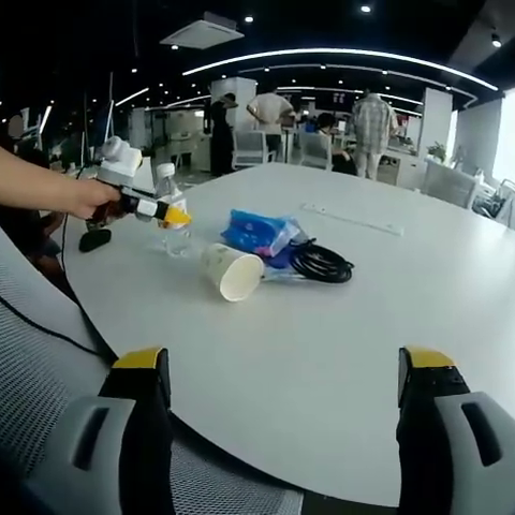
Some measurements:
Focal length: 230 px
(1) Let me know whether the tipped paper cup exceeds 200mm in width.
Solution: Nope.
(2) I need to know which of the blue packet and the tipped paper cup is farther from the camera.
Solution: blue packet
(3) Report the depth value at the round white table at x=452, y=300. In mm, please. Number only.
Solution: 327
